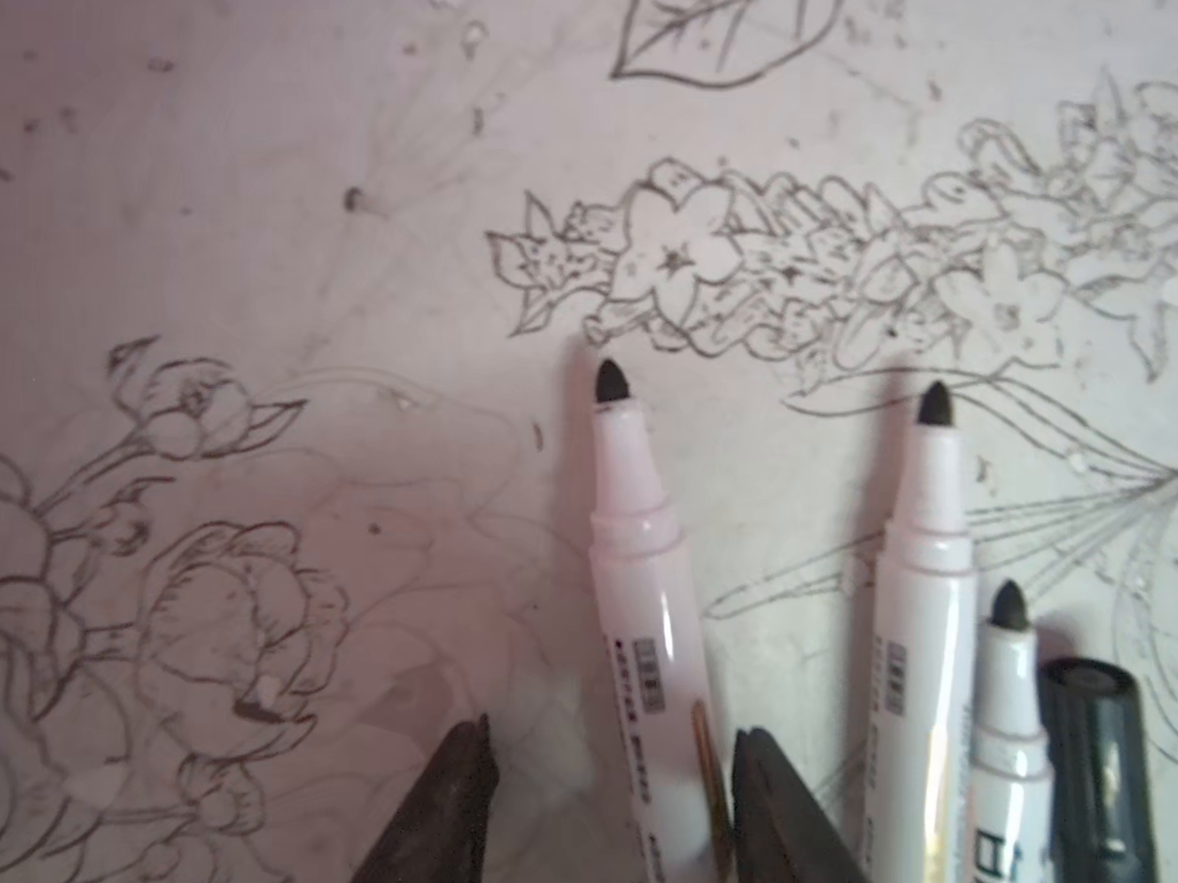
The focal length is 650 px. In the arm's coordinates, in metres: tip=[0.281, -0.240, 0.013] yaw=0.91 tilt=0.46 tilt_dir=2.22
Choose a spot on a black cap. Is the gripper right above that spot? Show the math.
Black cap: pixel (1098, 792)
Where the gripper would land: (597, 750)
Error right in the image ≈ 0.076 m
Error up in the image ≈ -0.007 m
Image right, in the arm's axes = (cos(yaw), sin(yaw)) = (cos(0.91), sin(0.91)) = (0.614, 0.790)
Image up, in the arm's axes = (-sin(yaw), cos(yaw)) = (-0.790, 0.614)
Move = error right × image right + error up × image up = 0.076 × (0.614, 0.790) + (-0.007) × (-0.790, 0.614) = (0.052, 0.056) m
New position = tip + move = (0.281, -0.240) + (0.052, 0.056) = (0.333, -0.184) m
Length of the move = √(0.052² + 0.056²) = 0.076 m
Lined up (within 0.02 m)? 0.076 ≥ 0.02, so no
